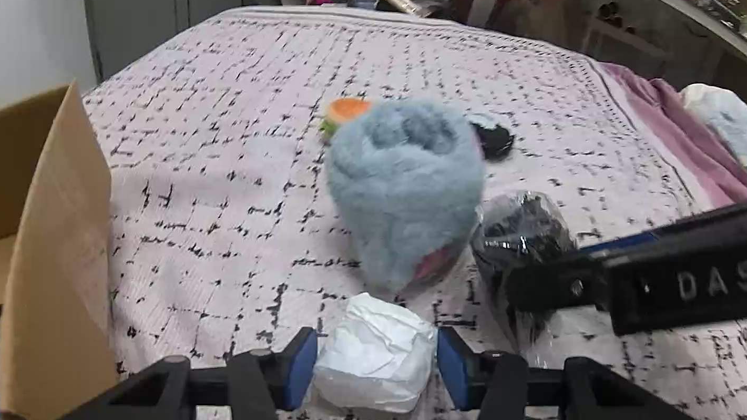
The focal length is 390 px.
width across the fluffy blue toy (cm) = 7.1
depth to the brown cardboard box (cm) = 9.7
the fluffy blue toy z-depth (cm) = 17.2
